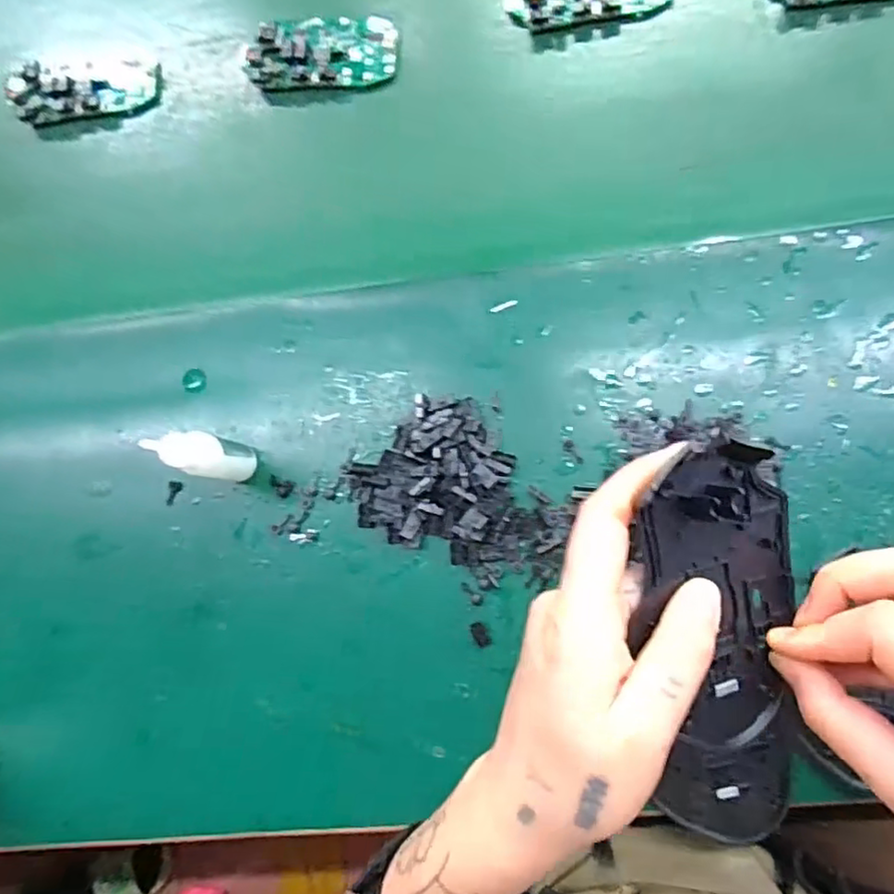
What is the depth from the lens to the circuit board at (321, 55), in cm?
38.9
